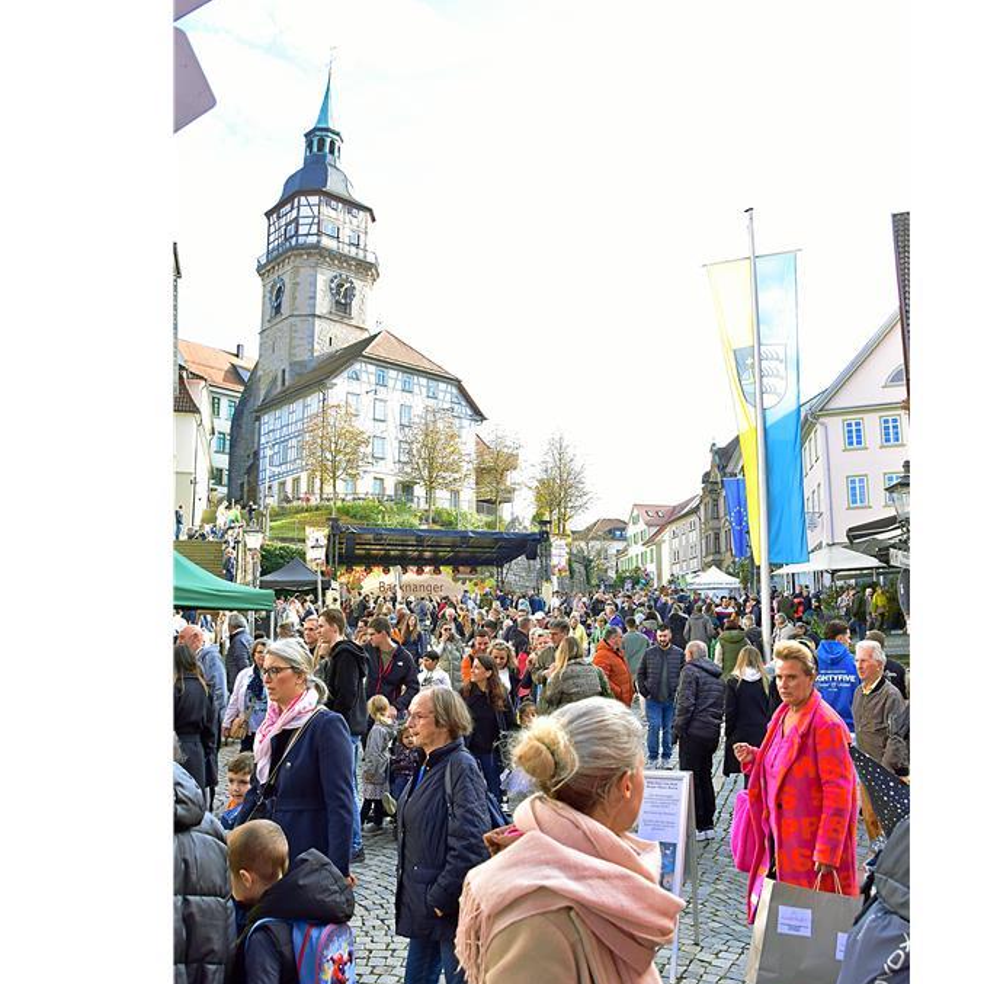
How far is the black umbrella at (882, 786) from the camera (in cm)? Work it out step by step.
Endpoints: (856, 745), (886, 838)
Actual size ≈ 32.4 cm
Size in the image = sqrt((886 - 856)^2 + (838 - 745)^2) = 98 px
Focal length ≈ 900 px
Depth = focal length * actual size / size in the image = 900 * 32.4 / 98 = 297.6 cm
